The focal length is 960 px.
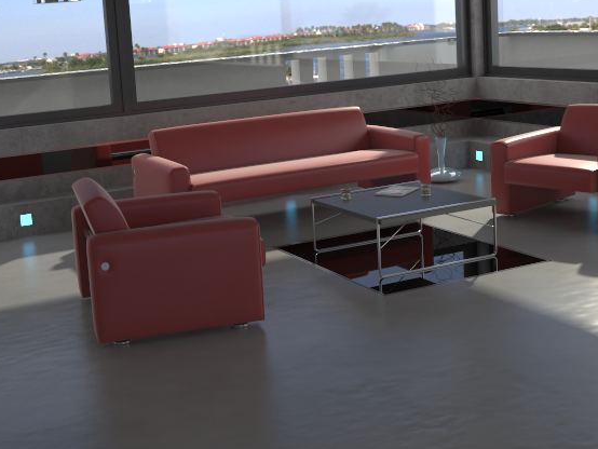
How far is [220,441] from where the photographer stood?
4.41 metres

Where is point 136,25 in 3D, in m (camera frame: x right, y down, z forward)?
(-1.61, -1.97, 9.28)

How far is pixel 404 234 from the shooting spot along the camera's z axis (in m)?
7.99

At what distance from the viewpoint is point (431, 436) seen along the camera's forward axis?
4.40 meters

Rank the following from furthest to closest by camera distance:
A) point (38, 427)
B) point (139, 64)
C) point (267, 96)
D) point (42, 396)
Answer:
point (267, 96) > point (139, 64) > point (42, 396) > point (38, 427)

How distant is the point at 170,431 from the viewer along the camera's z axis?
14.9 feet

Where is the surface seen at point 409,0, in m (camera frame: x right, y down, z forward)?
(1.24, -2.52, 10.75)

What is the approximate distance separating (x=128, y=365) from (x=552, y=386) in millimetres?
2233

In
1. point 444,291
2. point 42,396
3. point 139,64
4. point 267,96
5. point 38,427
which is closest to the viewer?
point 38,427

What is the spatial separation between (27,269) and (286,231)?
223cm

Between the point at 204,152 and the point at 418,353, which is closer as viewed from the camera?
the point at 418,353

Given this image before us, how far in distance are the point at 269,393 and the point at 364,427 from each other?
619 mm

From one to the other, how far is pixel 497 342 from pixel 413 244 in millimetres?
2268

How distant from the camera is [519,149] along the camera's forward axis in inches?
329

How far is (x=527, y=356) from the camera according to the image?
17.3 feet

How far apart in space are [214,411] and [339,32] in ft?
21.2

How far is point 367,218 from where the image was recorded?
6858mm

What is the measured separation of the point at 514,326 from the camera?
575 cm

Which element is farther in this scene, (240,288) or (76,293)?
(76,293)

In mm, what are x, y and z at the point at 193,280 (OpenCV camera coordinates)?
(-627, 330, 5706)

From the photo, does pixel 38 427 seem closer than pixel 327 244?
Yes

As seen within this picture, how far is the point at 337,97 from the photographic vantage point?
10346 mm

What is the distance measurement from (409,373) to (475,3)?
690cm
